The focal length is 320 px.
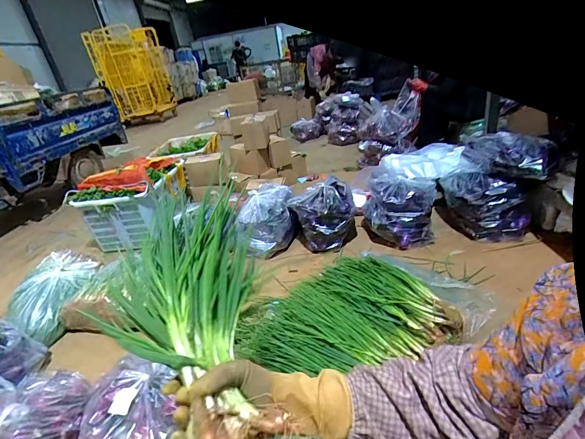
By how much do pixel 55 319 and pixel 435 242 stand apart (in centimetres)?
165.6

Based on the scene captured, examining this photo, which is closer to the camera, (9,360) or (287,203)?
(9,360)

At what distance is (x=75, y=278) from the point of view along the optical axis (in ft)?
4.872

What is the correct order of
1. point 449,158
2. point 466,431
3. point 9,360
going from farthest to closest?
point 449,158
point 9,360
point 466,431

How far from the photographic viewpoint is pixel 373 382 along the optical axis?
359mm

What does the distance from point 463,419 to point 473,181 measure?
1.330m

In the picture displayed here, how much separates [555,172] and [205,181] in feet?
6.412

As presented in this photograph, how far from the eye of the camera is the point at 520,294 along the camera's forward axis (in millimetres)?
1169

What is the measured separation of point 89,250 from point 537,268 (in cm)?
228.4

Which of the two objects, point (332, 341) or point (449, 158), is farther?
point (449, 158)

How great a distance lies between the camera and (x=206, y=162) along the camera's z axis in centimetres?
227.5

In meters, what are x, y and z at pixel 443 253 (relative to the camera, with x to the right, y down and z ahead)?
(0.657, 0.148, 1.419)

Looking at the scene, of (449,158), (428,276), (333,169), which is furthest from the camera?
(333,169)

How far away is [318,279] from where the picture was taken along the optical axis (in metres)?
1.124

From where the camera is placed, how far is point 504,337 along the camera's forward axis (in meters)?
0.290

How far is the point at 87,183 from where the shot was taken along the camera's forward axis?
1.813 metres

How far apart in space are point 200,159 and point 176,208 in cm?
41.1

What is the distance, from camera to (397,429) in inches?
13.25

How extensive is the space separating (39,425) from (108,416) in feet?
0.602

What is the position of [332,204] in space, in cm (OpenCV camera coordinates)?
(18.5, -6.8, 149.8)

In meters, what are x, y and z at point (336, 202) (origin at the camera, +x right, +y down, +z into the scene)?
(0.204, -0.081, 1.506)

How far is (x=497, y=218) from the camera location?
4.515ft

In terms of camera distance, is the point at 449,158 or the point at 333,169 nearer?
the point at 449,158
